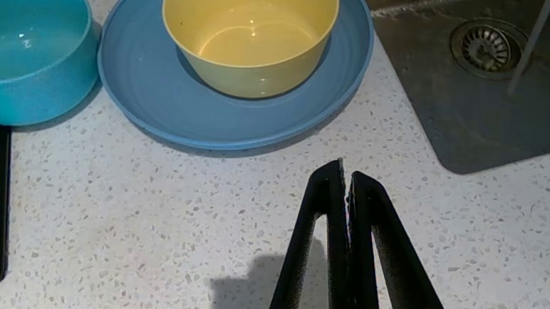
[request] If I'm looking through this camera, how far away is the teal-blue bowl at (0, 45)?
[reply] Its depth is about 37.0 centimetres.
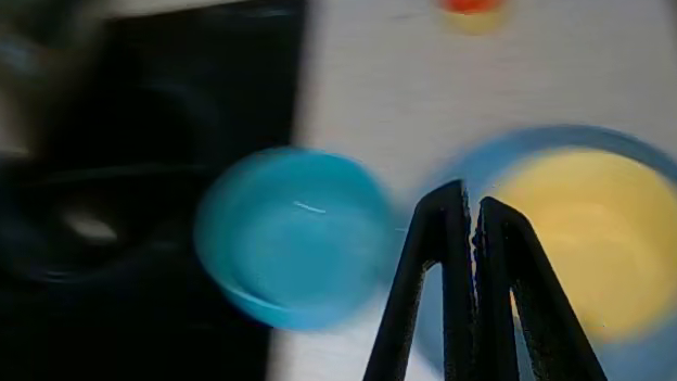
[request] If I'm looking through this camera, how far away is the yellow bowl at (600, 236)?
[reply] Its depth is about 41.8 centimetres.
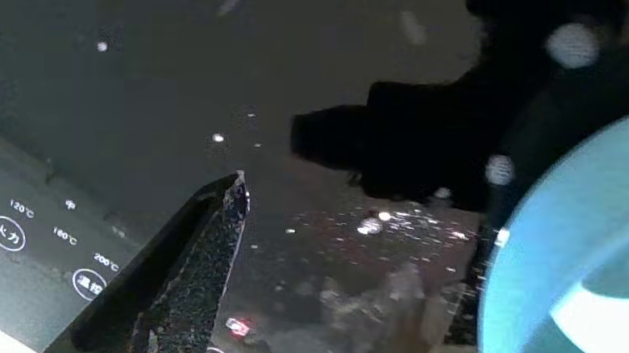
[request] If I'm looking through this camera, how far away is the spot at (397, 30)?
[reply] Its depth is about 12.4 centimetres.
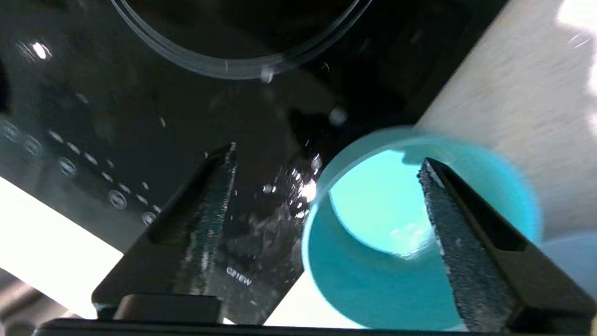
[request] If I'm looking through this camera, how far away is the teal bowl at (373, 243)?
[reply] Its depth is about 19.9 centimetres.
